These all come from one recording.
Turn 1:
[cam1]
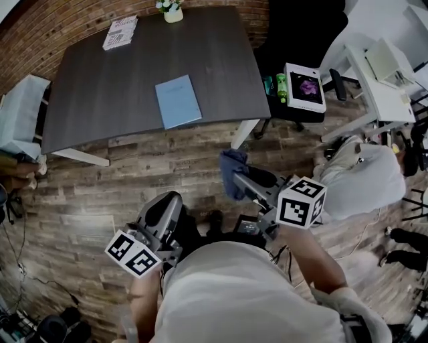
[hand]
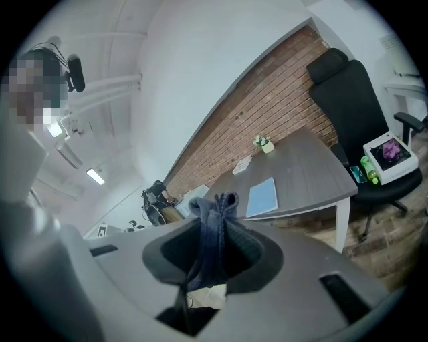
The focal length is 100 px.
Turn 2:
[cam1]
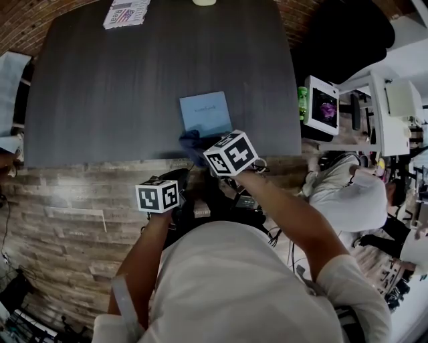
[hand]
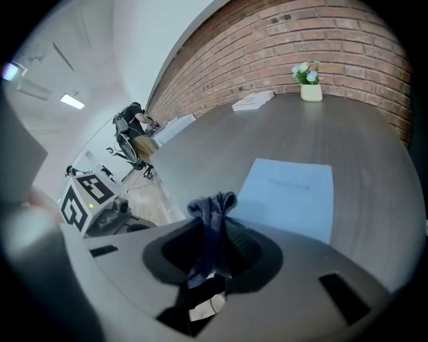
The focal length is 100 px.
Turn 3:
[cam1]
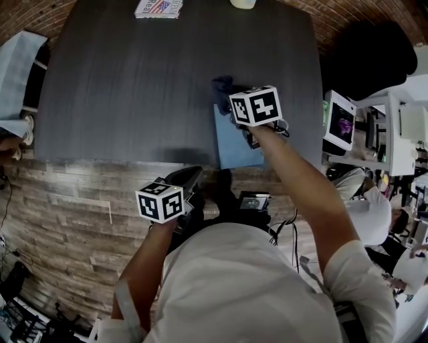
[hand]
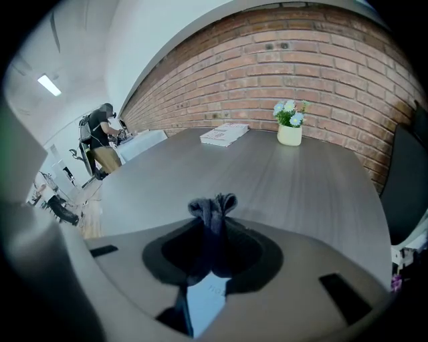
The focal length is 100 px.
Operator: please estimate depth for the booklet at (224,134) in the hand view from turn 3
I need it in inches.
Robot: 18.6 in
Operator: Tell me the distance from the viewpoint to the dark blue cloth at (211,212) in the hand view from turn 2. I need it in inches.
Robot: 3.9 in
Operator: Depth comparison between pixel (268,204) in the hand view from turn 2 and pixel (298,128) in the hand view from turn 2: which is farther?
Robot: pixel (298,128) in the hand view from turn 2
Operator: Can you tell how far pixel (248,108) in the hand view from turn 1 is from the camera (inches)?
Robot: 33.7 in
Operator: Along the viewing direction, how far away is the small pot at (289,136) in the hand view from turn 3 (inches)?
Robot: 13.4 in
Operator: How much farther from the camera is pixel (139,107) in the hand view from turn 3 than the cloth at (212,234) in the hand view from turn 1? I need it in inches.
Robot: 46.7 in
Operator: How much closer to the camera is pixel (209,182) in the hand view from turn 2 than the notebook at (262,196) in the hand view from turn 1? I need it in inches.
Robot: 8.0 in
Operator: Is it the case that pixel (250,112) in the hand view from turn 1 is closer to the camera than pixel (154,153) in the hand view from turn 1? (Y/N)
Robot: Y
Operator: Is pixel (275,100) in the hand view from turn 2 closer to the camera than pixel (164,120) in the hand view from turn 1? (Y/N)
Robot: Y
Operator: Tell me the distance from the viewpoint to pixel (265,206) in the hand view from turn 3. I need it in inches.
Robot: 7.6 in
